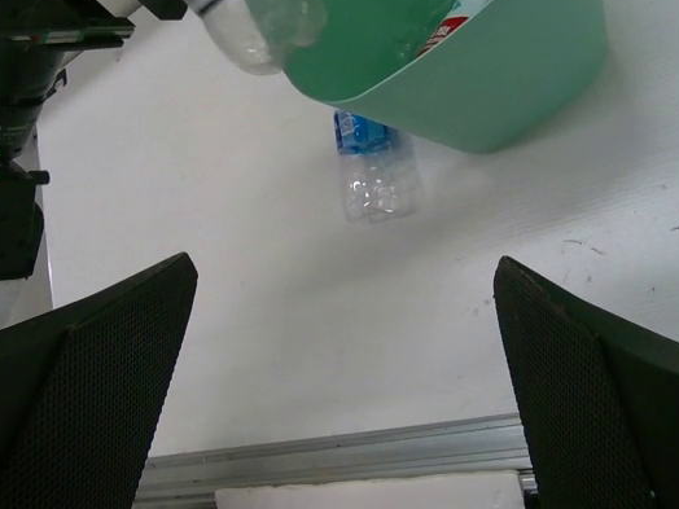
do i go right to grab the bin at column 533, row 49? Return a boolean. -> true
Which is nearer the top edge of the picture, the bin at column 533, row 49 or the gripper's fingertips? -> The bin at column 533, row 49 is closer to the top edge than the gripper's fingertips.
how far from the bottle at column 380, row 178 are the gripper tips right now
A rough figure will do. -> That's about 43 cm.
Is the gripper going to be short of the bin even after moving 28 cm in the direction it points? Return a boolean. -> false
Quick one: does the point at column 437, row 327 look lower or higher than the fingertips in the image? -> The point at column 437, row 327 is lower in the image.
